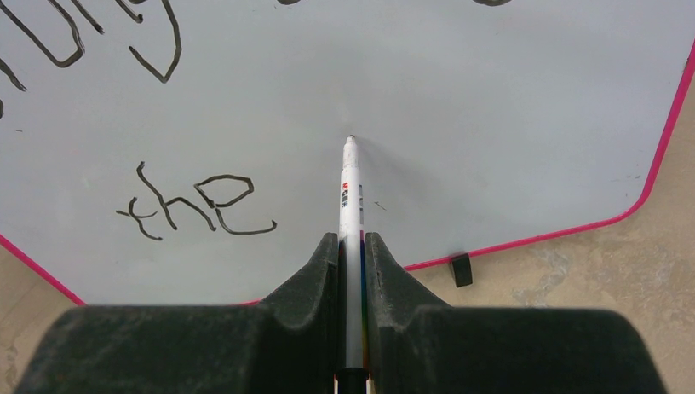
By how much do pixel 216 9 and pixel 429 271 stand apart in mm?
233

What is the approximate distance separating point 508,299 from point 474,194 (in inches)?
4.16

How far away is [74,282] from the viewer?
262 mm

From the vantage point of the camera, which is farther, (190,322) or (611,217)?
(611,217)

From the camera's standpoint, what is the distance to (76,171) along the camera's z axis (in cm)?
20.8

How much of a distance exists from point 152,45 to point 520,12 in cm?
16.9

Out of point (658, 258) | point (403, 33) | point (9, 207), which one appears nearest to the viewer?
point (403, 33)

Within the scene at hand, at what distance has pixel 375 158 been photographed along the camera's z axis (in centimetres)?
21.4

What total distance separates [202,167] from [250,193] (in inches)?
1.21

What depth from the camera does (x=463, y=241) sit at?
0.261 metres

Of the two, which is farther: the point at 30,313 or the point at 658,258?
the point at 30,313

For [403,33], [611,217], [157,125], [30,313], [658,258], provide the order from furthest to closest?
[30,313] > [658,258] > [611,217] > [157,125] > [403,33]

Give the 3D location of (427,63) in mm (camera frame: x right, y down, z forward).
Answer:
(39, -65, 181)

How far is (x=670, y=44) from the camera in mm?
180

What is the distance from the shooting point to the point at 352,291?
3.91 inches

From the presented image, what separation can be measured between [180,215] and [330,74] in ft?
0.423

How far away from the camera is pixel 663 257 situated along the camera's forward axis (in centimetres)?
27.7

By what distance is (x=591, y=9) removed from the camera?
16.8 cm

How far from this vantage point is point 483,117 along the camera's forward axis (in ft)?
0.661

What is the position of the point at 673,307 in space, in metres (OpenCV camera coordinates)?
(0.245, 0.083, 0.267)

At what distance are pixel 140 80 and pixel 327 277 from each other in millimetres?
147

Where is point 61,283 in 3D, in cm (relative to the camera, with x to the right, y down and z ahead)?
(-20.1, 6.1, 26.1)
